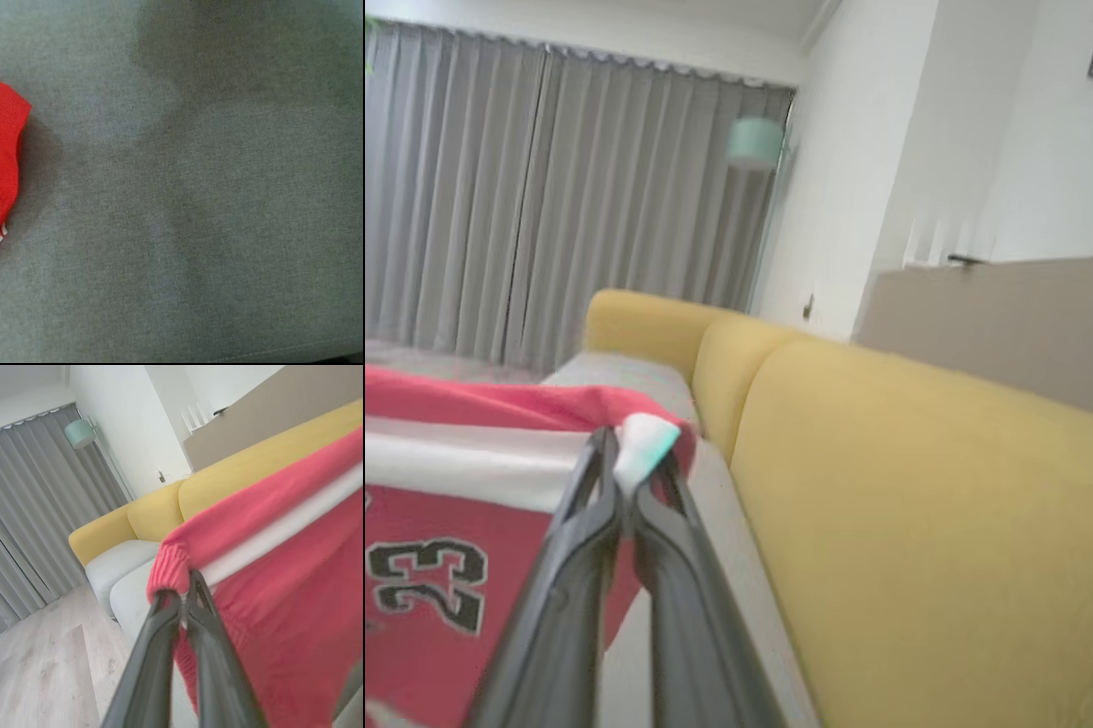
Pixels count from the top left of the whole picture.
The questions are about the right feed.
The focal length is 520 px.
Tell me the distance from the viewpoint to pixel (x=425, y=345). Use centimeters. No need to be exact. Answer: Around 324 centimeters
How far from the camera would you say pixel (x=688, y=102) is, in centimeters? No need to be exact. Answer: Around 333 centimeters
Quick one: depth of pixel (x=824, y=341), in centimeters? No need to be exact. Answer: Around 126 centimeters
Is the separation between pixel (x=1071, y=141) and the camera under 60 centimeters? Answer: No
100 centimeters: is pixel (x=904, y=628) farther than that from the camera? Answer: No
